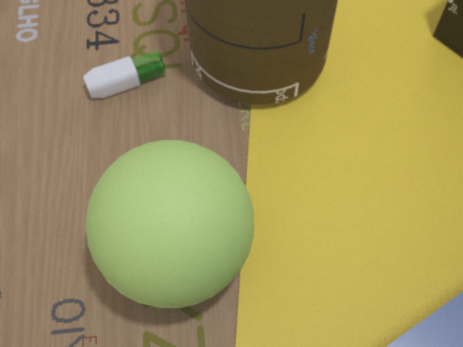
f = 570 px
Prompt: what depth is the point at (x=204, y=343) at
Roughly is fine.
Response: 24 centimetres

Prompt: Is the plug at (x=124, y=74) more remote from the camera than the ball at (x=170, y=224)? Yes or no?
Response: Yes

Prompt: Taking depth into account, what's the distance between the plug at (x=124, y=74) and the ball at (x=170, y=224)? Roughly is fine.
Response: 12 centimetres

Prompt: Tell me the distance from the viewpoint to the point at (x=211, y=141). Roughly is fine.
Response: 29 centimetres

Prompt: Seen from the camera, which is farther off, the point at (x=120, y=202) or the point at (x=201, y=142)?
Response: The point at (x=201, y=142)

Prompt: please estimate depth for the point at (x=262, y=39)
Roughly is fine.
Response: 24 centimetres

